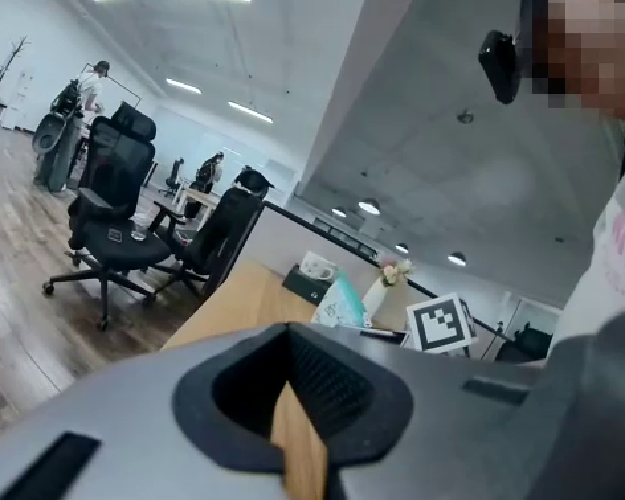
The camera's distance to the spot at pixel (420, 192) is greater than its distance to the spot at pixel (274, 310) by 4.01 m.
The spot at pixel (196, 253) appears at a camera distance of 1.20 m.
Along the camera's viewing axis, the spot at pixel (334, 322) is 0.35 m out.
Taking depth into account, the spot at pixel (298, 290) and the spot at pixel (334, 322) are 0.38 m apart.
